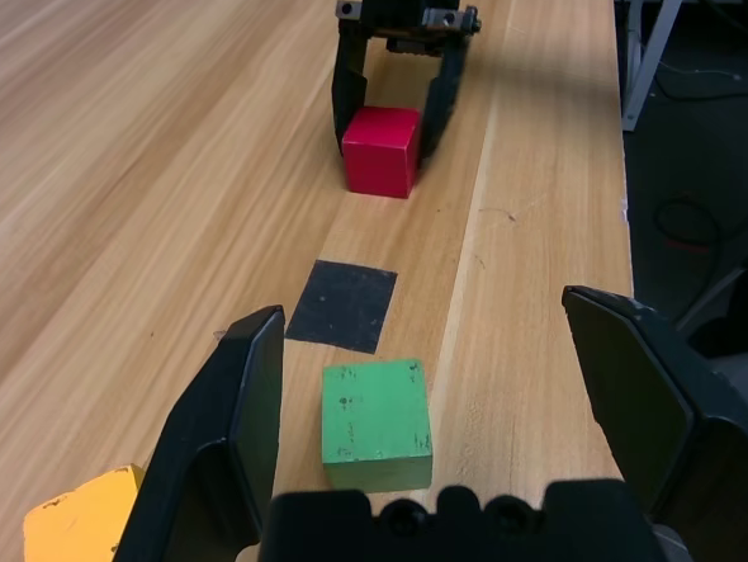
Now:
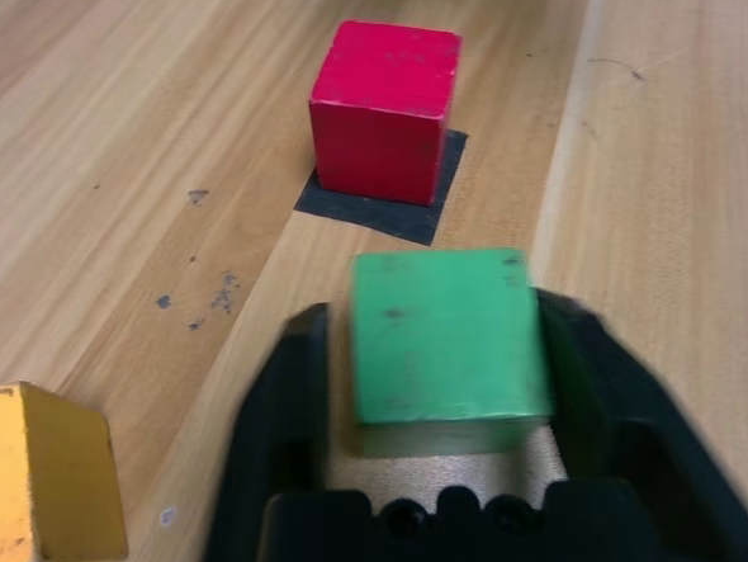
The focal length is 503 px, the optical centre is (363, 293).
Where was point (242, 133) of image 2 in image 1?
[246, 287]
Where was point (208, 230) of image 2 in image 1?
hidden
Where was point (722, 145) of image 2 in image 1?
[567, 263]
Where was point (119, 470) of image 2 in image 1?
hidden
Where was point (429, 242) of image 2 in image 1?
[373, 351]
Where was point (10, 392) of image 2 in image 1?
[126, 470]
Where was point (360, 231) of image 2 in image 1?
[328, 348]
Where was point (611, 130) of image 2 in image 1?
[494, 259]
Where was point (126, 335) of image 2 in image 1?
hidden
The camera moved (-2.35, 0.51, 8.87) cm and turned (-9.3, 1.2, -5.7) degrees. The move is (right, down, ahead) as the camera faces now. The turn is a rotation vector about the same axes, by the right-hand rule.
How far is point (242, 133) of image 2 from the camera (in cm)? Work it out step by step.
Match in image 1: (246, 287)
Lens distortion: small
Corrected for the turn = (246, 287) rotated by (9.3, -1.2, 5.7) degrees = (238, 192)
Parallax in y = 192 - 133 = 59 px
Pixels from centre = 192 - 293 = -101 px
Depth = (focal length × move down - pixels from centre × move ahead) / parallax = (503 × 0.51 - (-101) × 8.87) / 59 = (256.53 - (-895.87)) / 59 = 1152.4 / 59 = 19.5 cm
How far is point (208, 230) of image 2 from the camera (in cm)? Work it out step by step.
Match in image 1: hidden, so can't triangulate
Estimated depth ≈ 17.2 cm
